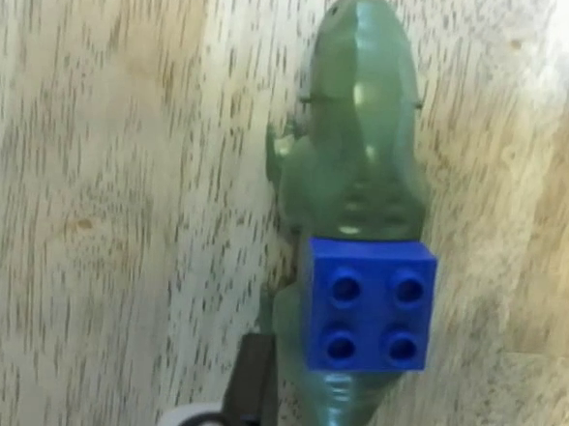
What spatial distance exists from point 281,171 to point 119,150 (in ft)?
0.185

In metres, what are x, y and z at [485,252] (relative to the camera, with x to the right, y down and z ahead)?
(0.076, 0.015, 0.263)

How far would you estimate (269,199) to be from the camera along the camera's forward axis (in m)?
0.245

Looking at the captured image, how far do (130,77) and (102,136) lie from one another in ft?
0.068

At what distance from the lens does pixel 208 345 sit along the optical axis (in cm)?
25.5

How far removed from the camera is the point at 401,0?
0.235 m

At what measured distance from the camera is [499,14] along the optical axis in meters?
0.240

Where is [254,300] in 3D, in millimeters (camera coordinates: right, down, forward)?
(-10, 32, 254)

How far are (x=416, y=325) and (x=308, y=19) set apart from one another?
4.09 inches

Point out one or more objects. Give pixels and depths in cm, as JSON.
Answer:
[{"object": "green dinosaur toy", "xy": [365, 112], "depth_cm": 19.6}, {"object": "blue lego block", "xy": [372, 304], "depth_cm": 19.4}]

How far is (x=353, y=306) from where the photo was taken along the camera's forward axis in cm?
19.3

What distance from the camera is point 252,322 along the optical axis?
25.6cm

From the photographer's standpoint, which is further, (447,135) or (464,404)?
(464,404)

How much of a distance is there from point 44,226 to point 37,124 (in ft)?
0.108

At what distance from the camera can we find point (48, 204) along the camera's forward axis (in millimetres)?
236

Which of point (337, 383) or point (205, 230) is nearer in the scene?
point (337, 383)

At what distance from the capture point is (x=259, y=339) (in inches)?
5.88
